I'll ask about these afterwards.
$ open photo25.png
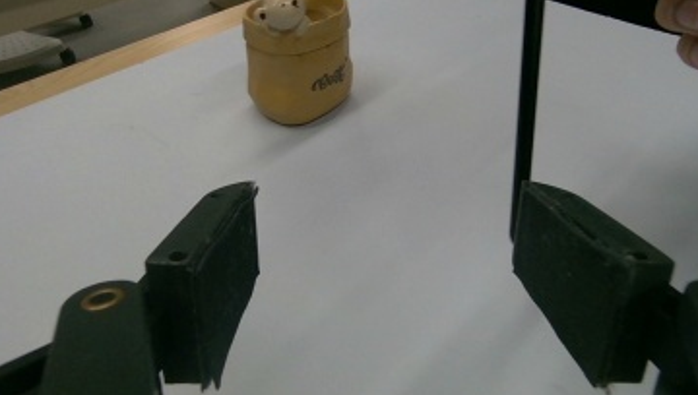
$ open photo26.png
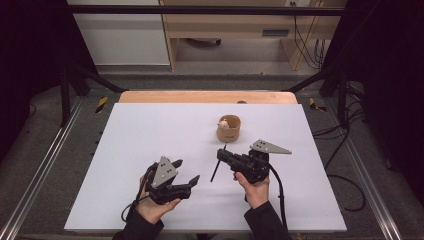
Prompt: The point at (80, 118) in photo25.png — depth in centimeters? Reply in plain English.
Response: The depth is 34.8 cm.

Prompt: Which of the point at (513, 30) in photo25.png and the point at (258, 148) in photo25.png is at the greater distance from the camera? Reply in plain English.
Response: The point at (513, 30) in photo25.png lies farther out.

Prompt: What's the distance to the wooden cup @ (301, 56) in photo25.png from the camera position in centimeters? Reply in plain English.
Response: 28.8 cm, roughly.

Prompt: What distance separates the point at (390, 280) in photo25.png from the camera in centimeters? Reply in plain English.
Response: It's about 23.1 cm away.

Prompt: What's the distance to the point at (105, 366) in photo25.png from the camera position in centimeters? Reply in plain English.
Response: 5.2 cm, roughly.

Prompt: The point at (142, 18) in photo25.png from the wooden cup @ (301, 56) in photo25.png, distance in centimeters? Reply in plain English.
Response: That's roughly 201.2 cm.

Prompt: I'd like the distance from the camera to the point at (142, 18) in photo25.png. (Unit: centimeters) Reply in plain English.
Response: Close to 191.3 cm.

